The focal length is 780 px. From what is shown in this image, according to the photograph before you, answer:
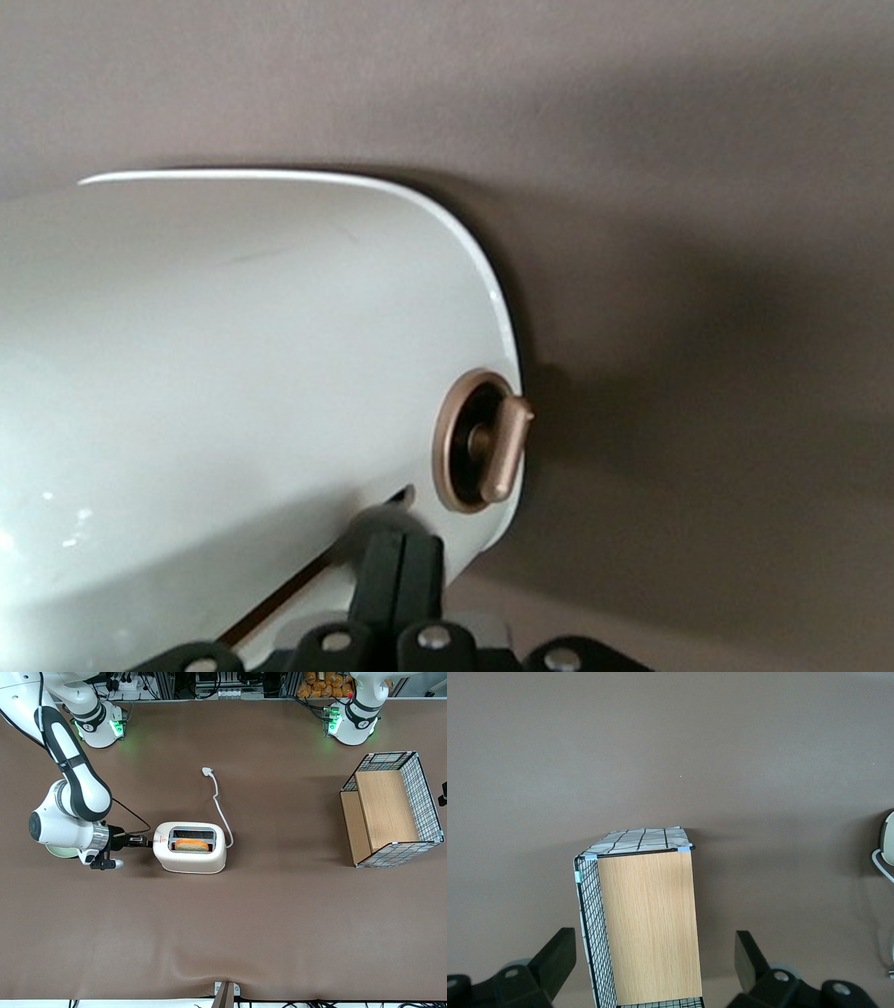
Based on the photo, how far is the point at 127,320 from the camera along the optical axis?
0.495 ft

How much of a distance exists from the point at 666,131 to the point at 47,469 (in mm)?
159

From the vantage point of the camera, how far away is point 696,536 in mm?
235

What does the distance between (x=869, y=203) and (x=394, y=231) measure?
4.61 inches

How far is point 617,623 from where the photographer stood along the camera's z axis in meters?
0.264

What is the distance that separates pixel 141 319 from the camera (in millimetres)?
153

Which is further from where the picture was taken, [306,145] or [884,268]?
[306,145]

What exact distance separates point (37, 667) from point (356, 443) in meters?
0.071

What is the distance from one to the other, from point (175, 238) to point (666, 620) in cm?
19.1

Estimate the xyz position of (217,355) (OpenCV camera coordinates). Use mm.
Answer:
(-46, 4, 155)

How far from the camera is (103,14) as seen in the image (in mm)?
300

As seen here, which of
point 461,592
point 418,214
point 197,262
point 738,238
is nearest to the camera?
point 197,262

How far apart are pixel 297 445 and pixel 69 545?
46mm

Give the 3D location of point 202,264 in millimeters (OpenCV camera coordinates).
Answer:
(-54, -16, 172)

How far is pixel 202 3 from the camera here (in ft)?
0.882

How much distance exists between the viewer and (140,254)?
172 millimetres

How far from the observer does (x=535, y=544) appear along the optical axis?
10.72 inches

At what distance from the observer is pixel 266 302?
17.0cm

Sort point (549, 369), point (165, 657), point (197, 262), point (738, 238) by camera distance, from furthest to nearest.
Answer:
point (549, 369)
point (738, 238)
point (197, 262)
point (165, 657)

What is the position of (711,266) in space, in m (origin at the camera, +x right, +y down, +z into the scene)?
(0.070, -0.018, 0.203)

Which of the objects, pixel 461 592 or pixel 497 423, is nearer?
pixel 497 423

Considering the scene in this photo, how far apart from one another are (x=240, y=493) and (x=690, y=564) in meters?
0.151

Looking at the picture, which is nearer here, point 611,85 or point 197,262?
point 197,262
